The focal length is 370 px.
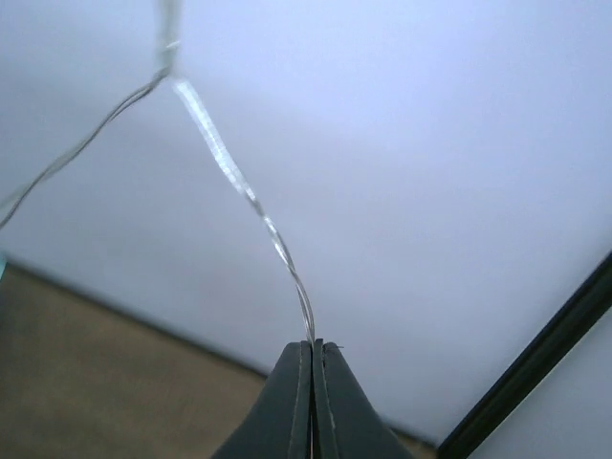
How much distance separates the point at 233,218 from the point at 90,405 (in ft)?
0.98

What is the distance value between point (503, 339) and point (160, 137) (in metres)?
0.57

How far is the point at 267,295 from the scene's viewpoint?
22.94 inches

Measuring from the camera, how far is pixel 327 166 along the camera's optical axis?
49.0cm

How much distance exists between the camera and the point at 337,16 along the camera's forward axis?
421mm

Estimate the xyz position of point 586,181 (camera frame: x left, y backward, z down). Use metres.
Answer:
(-0.341, -0.446, -0.058)

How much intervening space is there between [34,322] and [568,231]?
2.436 feet

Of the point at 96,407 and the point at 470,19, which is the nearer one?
the point at 470,19

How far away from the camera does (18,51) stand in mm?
496

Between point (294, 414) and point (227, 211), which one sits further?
point (227, 211)

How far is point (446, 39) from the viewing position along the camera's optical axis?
41.3cm

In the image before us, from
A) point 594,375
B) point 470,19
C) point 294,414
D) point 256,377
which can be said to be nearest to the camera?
point 294,414

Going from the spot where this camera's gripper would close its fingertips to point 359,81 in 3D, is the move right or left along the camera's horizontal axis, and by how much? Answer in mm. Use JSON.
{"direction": "right", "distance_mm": 64}

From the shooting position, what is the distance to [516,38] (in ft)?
1.32

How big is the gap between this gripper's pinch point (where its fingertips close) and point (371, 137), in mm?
409

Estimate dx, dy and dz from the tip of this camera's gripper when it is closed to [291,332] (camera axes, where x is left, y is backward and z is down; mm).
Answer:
(23, -508, 132)

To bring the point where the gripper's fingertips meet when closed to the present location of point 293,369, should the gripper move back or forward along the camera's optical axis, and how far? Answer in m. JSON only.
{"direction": "back", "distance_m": 0.019}

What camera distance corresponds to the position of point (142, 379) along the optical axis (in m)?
0.52

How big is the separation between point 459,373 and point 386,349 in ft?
0.39

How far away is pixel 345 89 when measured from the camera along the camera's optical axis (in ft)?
1.48

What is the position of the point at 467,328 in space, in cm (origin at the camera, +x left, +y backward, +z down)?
(-24.1, -55.0, 14.7)

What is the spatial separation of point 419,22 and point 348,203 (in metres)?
0.23

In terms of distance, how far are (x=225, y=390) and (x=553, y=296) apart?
1.598 feet

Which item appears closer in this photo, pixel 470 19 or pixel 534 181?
pixel 470 19

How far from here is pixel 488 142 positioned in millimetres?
447

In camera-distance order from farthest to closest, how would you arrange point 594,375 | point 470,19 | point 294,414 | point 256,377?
point 256,377
point 594,375
point 470,19
point 294,414

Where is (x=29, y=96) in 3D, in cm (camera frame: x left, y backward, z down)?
(38.7, -51.9, -18.8)
